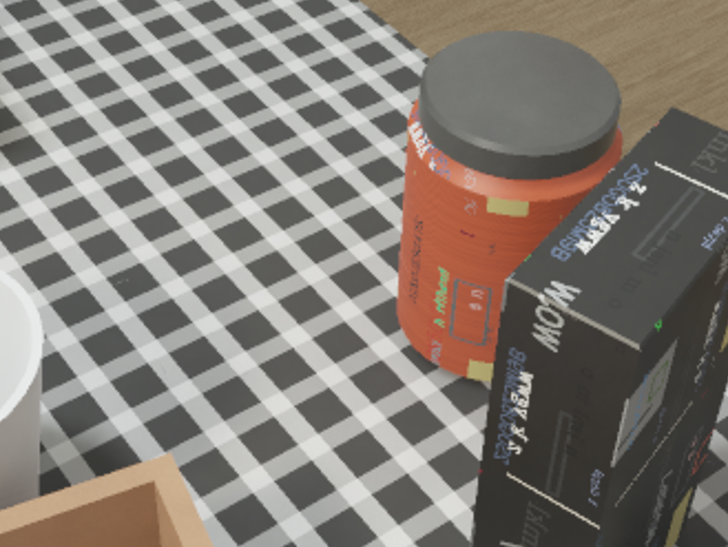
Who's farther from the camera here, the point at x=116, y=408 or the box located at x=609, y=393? The point at x=116, y=408
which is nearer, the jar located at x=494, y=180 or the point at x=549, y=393 The point at x=549, y=393
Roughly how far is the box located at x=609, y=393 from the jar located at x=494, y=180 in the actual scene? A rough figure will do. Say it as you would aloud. Fifteen centimetres
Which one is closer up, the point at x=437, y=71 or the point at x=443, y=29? The point at x=437, y=71
